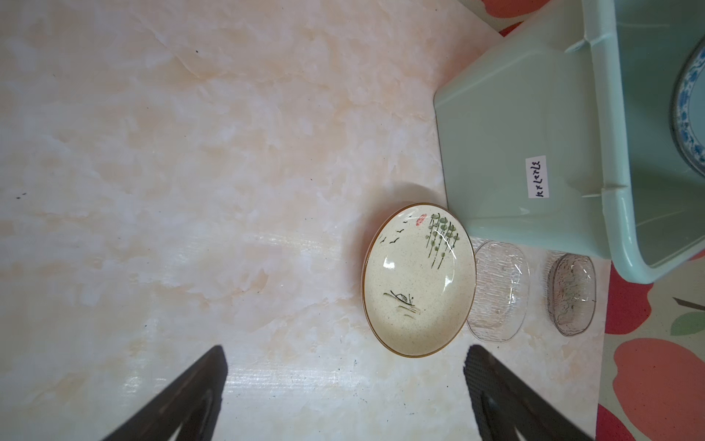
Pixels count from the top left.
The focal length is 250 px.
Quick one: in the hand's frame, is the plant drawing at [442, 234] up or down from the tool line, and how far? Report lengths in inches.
Go 3.5 inches down.
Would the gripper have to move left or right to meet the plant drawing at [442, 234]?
My answer: right.
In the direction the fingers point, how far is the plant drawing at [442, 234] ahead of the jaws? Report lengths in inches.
Approximately 9.3 inches.
